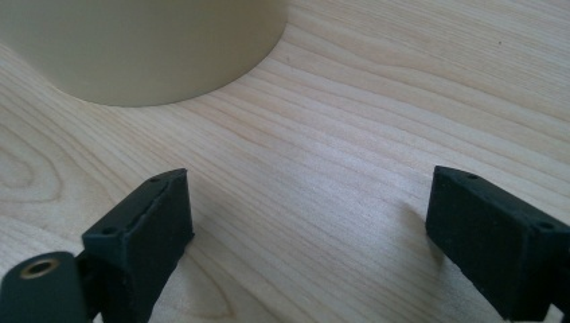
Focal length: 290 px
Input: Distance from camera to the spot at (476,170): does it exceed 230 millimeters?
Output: No
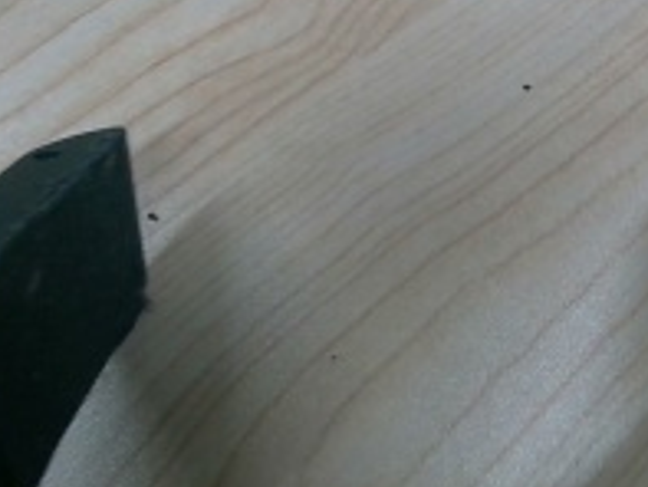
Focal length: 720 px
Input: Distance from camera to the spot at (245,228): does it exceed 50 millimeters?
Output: Yes
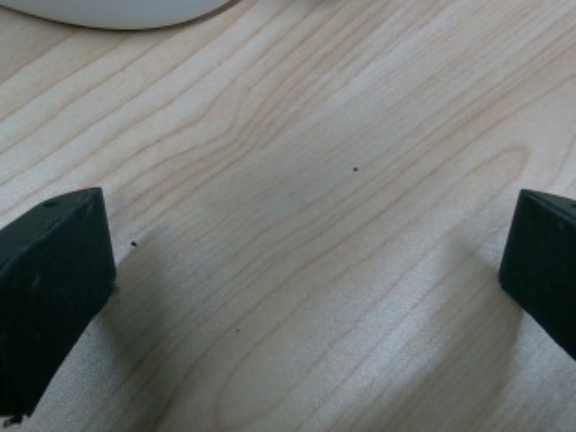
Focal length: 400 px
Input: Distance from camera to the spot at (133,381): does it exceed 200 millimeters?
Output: No
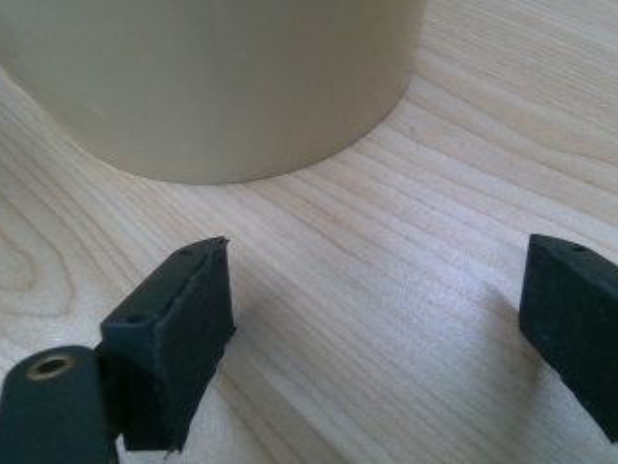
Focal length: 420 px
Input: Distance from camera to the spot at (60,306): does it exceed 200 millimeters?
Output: No
